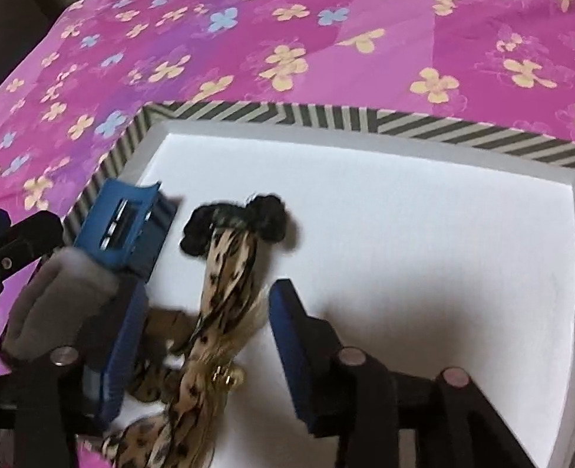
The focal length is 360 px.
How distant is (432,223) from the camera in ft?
0.65

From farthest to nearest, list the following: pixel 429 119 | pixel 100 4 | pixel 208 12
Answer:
pixel 100 4, pixel 208 12, pixel 429 119

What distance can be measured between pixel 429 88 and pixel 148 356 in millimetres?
266

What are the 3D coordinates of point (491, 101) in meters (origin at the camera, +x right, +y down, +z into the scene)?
(0.163, -0.092, 0.233)

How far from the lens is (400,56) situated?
264mm

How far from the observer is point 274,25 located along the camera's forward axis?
13.66 inches

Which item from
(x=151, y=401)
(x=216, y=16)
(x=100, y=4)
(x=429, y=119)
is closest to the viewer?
(x=151, y=401)

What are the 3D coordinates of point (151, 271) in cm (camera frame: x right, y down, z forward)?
(-8.6, 2.5, 21.9)

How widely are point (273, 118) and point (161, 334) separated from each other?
152 mm

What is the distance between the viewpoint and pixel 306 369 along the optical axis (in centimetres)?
8.4

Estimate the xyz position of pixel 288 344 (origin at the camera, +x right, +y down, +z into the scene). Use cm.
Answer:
(0.1, 3.1, 10.0)

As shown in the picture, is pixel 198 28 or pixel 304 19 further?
pixel 198 28

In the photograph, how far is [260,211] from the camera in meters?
0.19

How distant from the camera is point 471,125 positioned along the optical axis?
182 millimetres

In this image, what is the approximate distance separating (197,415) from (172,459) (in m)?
0.03

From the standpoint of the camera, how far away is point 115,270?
0.655ft

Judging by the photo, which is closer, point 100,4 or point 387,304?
point 387,304

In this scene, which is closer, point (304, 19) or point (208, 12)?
point (304, 19)

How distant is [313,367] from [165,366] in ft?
0.38

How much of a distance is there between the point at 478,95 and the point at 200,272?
24.1 cm

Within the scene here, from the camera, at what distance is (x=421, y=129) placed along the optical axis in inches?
7.82

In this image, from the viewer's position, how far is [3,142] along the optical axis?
38.3 cm

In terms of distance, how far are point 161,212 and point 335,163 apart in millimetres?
118
